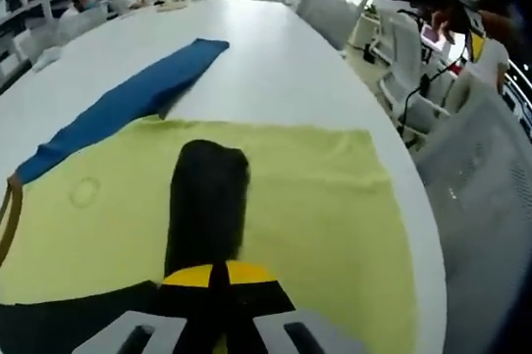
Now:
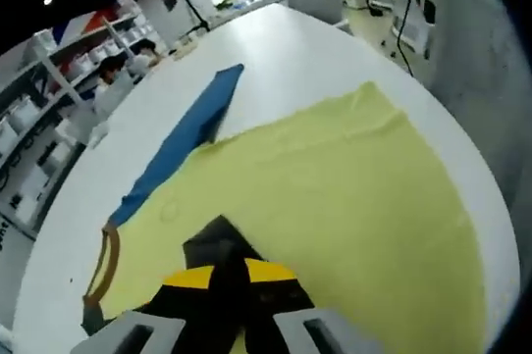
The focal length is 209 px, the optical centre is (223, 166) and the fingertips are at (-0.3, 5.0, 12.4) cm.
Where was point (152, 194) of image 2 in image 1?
[72, 156]
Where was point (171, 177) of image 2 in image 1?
[99, 143]
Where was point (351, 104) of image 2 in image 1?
[337, 145]
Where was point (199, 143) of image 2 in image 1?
[147, 114]
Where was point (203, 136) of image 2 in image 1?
[154, 107]
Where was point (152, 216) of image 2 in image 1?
[65, 185]
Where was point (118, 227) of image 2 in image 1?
[24, 183]
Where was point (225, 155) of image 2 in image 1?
[172, 141]
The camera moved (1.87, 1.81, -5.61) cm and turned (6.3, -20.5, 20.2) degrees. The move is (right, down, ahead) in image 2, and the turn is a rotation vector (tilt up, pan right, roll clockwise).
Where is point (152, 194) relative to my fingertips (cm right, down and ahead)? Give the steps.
In image 1: (72, 156)
Lens distortion: too large to triangulate
Depth ≈ 28.5 cm
Right of the camera ≈ -10.2 cm
Down from the camera ≈ 4.0 cm
Offset = (right, down, depth) - fingertips = (-10.2, 4.0, 28.5) - (-0.3, 5.0, 12.4) = (-9.9, -1.0, 16.1) cm
Between the fingers? no
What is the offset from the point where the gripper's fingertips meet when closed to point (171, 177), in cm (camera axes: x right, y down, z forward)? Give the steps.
In image 1: (99, 143)
Lens distortion: too large to triangulate
Depth ≈ 28.8 cm
Right of the camera ≈ -7.4 cm
Down from the camera ≈ 1.6 cm
Offset = (right, down, depth) - fingertips = (-7.4, 1.6, 28.8) - (-0.3, 5.0, 12.4) = (-7.1, -3.4, 16.4) cm
Between the fingers? no
